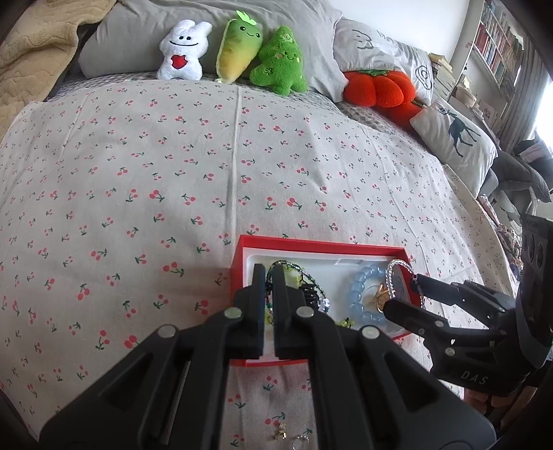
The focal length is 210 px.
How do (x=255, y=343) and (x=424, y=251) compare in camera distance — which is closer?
(x=255, y=343)

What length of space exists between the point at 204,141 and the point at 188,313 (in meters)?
0.227

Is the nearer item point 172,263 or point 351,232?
point 172,263

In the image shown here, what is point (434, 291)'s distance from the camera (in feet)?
0.469

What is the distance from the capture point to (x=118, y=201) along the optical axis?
188mm

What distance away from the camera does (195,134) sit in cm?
27.8

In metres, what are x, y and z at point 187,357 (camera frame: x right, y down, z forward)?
(-0.029, 0.052, 0.063)

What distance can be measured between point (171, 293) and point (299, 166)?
23.8cm

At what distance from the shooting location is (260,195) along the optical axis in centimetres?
24.4

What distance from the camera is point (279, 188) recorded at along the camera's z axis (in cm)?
25.7

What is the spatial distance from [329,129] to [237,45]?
0.304 m

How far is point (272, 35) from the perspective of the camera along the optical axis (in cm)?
41.3

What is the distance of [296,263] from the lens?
0.168m

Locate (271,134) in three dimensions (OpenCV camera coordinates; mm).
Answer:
(7, -132, 317)

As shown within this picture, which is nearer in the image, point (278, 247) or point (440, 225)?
point (278, 247)

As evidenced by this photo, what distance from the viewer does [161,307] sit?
5.67 inches

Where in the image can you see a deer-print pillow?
[456, 138]

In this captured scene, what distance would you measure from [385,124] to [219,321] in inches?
30.09
